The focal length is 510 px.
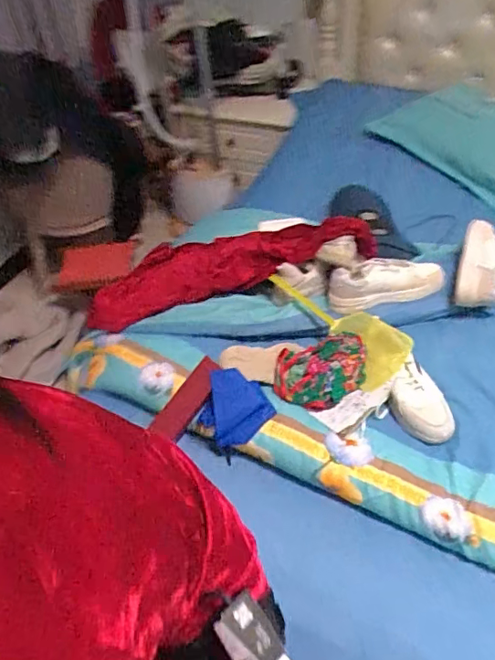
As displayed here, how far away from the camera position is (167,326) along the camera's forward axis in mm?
1137

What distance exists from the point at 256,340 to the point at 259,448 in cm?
26.0

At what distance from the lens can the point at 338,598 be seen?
837 mm

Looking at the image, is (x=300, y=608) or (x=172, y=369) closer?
(x=300, y=608)

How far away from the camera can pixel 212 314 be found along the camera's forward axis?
111.3cm

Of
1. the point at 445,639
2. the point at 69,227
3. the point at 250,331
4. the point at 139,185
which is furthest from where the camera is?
the point at 139,185

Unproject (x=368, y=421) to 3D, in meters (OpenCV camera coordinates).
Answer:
(0.230, 0.175, 0.966)

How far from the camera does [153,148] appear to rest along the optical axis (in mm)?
2260

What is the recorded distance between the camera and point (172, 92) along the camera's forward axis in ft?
8.687

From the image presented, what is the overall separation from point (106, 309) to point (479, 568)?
0.961 meters

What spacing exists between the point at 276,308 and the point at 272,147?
156.5 centimetres

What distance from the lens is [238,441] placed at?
0.938 metres

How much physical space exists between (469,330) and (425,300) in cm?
12.0

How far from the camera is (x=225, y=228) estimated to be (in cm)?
170.0

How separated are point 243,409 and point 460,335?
540 mm

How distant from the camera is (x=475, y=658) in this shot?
2.440ft

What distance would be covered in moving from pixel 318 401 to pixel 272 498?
0.197m

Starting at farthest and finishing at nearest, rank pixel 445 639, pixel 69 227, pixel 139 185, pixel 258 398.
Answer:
pixel 139 185, pixel 69 227, pixel 258 398, pixel 445 639

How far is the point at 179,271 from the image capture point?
1.233 m

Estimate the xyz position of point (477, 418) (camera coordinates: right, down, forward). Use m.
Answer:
(0.453, 0.174, 1.003)

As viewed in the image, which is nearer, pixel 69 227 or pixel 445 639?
pixel 445 639

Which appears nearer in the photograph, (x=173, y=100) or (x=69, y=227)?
(x=69, y=227)

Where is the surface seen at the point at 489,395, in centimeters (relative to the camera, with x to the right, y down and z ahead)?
(51.8, 13.9, 108.5)
